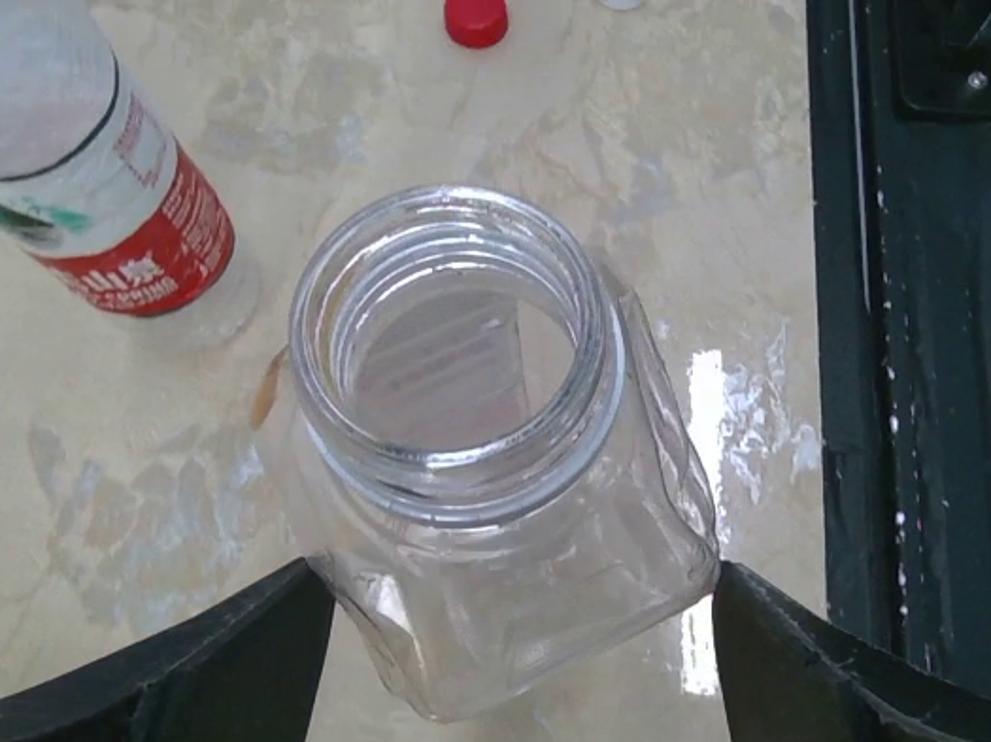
Which way in the image should the red cap at (476, 29) be dragged so it ends up nearer the bottle at (65, 159), left or right? Answer in JSON. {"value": "left"}
When passing the red cap at (476, 29) over to the bottle at (65, 159), does the object travel rightward in the photo? Answer in JSON. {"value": "no"}
A gripper starting at the camera moves straight at a fixed speed. Which of the bottle at (65, 159) or the red cap at (476, 29) takes more time to reach? Answer in JSON. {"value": "the red cap"}
Imagine walking toward the camera from a point far beyond both objects along its line of sight. Which would you reach second, the bottle at (65, 159) or the red cap at (476, 29)? Answer in JSON. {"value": "the bottle"}
